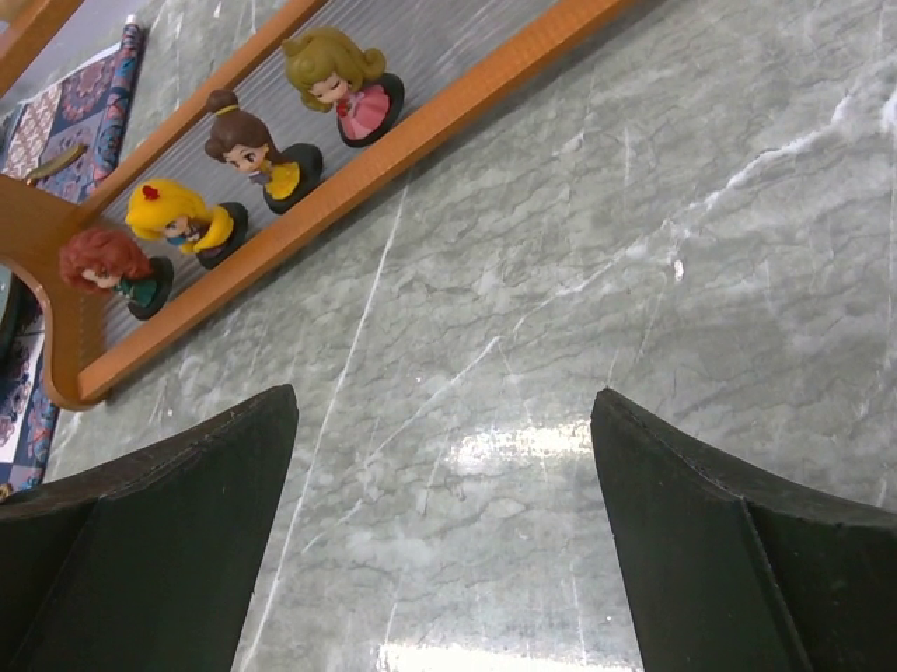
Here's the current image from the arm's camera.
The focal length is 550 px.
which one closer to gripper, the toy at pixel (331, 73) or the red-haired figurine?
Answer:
That would be the toy.
